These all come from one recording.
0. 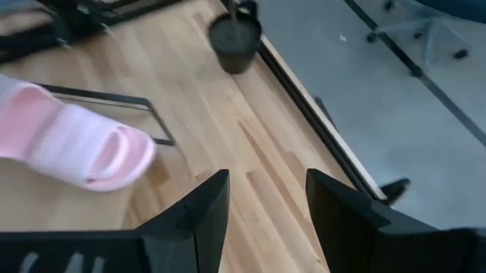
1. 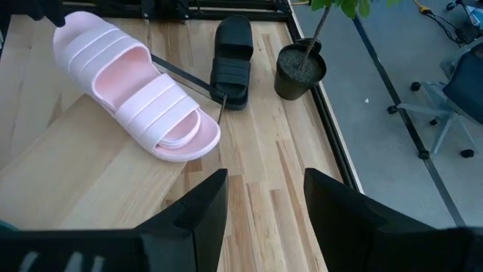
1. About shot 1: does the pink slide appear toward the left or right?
Left.
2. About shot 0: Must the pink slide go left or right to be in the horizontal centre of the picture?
Right.
